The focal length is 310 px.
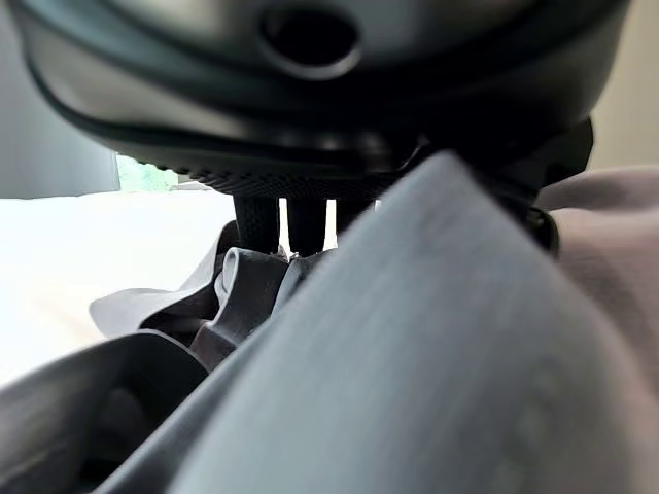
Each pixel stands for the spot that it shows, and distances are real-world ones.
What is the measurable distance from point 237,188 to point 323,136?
0.032m

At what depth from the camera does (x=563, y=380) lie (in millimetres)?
61

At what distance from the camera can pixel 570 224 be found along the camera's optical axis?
0.281 ft

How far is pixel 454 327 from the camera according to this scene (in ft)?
0.204

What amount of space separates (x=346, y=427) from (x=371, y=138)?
0.055 metres

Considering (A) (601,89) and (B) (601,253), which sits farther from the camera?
(B) (601,253)

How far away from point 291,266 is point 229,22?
0.073 meters

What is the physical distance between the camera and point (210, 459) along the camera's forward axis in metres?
0.060

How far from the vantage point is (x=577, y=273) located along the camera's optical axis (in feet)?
0.279

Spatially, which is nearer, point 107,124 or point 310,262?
point 107,124

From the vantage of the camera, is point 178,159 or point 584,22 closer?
point 584,22

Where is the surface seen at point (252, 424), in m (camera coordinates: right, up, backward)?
(-0.018, -0.032, -0.060)

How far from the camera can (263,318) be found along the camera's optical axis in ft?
0.353

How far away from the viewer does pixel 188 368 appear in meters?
0.097

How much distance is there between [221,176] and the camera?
2.76 inches

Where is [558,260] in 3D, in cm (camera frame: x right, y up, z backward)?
(5.9, -0.1, -8.7)
